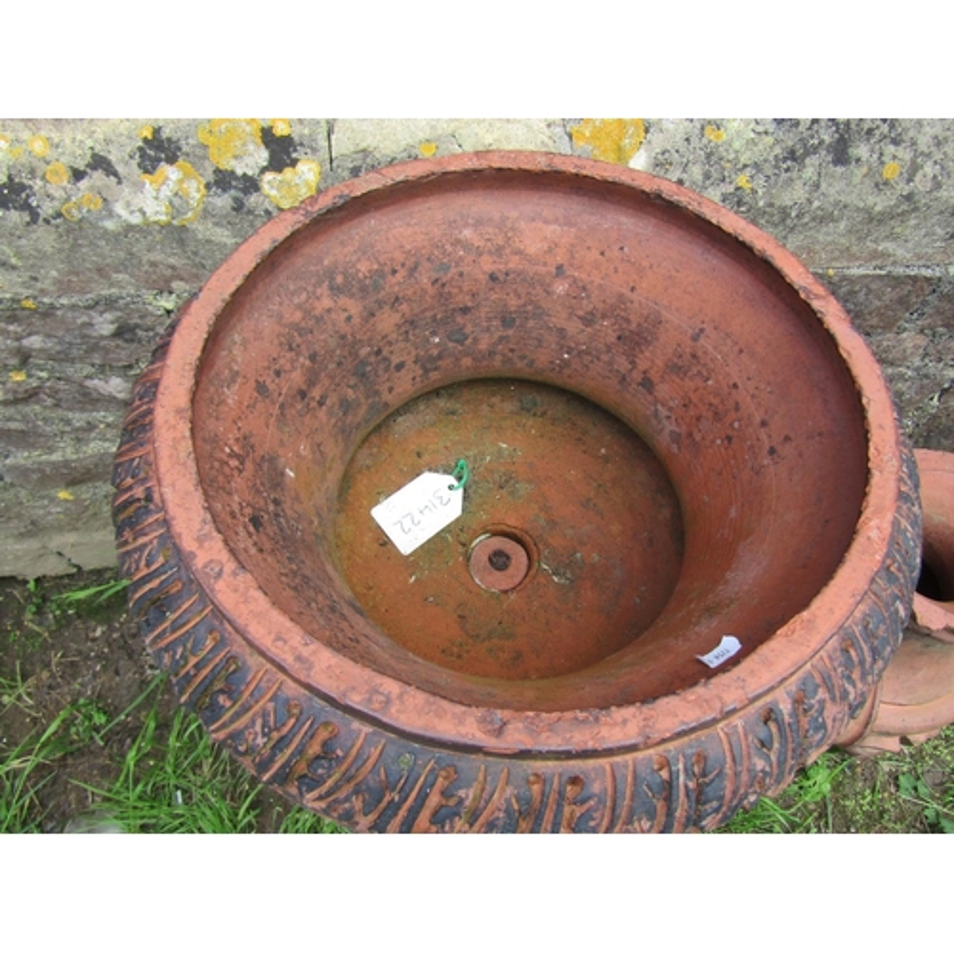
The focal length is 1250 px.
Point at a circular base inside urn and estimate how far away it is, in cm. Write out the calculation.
Location: (531, 514)
Edge pixels: (340, 510), (680, 552)
Size in pixels = sqrt((680 - 340)**2 + (552 - 510)**2) = 343 px
Real size ~ 24.3 cm
Depth = focal length * real size / size in pixels = 1250 * 24.3 / 343 = 88.6 cm
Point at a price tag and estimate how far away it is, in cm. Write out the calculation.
Location: (420, 510)
Edge pixels: (386, 533), (462, 487)
Size in pixels = sqrt((462 - 386)**2 + (533 - 487)**2) = 89 px
Real size ~ 6.3 cm
Depth = focal length * real size / size in pixels = 1250 * 6.3 / 89 = 88.5 cm
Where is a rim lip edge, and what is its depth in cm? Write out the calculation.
Location: (441, 708)
Edge pixels: (155, 451), (888, 548)
Size in pixels = sqrt((888 - 155)**2 + (548 - 451)**2) = 739 px
Real size ~ 41.0 cm
Depth = focal length * real size / size in pixels = 1250 * 41.0 / 739 = 69.4 cm
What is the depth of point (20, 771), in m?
1.159
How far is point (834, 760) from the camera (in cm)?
117.0
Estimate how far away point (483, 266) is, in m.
0.848
